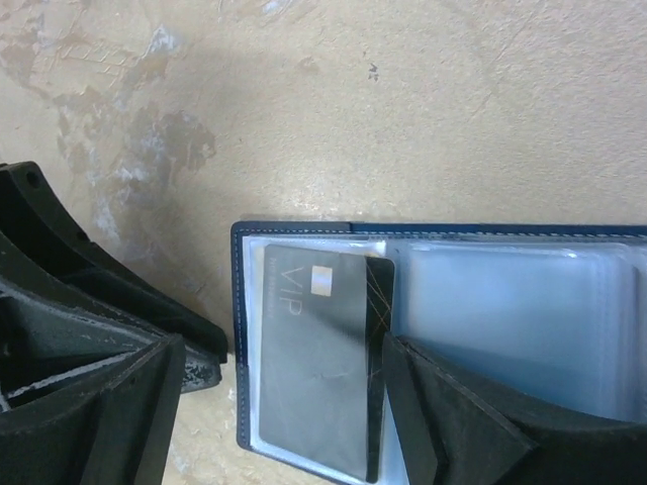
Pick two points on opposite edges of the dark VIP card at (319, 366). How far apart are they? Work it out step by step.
True span ~ 8.5 cm
Edges: (312, 461), (329, 251)
Span in pixels = sqrt((329 - 312)**2 + (461 - 251)**2) = 211 px
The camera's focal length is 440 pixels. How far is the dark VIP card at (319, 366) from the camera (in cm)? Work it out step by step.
Depth = focal length * true span / span in pixels = 440 * 8.5 / 211 = 17.7 cm
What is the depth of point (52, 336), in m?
0.170
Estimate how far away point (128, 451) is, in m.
0.097
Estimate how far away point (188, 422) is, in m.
0.224
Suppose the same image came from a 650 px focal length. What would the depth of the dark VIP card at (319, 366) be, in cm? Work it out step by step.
Depth = focal length * true span / span in pixels = 650 * 8.5 / 211 = 26.2 cm
